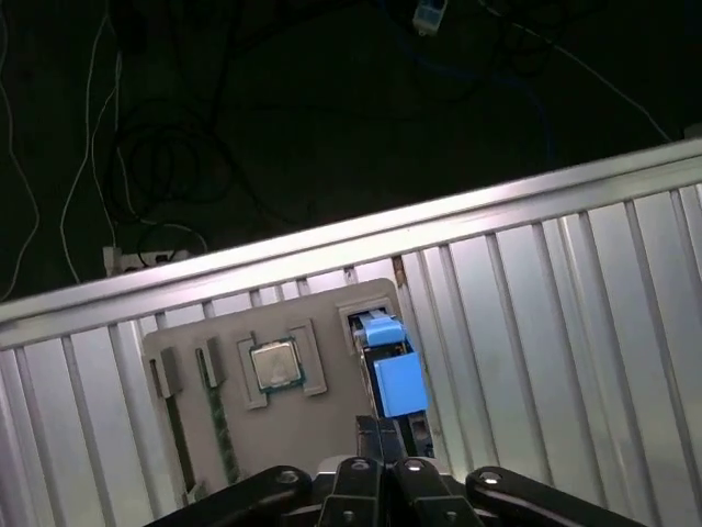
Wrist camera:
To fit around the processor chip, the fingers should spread 3.4cm.
